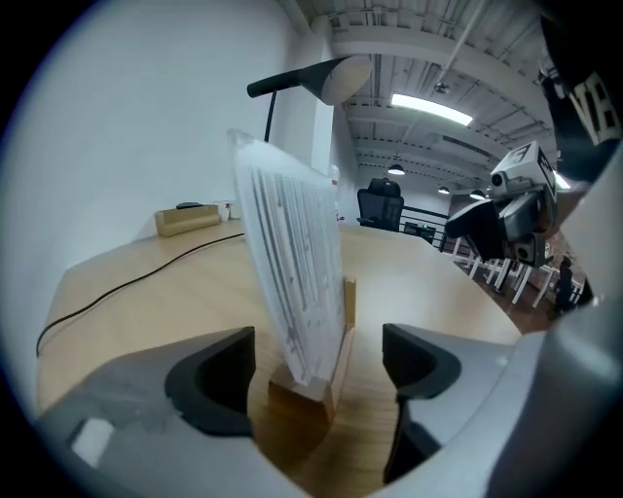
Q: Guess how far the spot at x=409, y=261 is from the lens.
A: Roughly 0.350 meters
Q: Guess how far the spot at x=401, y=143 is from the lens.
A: Roughly 3.317 meters
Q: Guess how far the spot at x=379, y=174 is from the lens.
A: Roughly 4.267 meters
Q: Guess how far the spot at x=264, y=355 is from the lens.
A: Roughly 0.108 meters
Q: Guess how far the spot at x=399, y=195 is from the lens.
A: Roughly 1.317 meters
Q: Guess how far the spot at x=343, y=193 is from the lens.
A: Roughly 3.518 meters
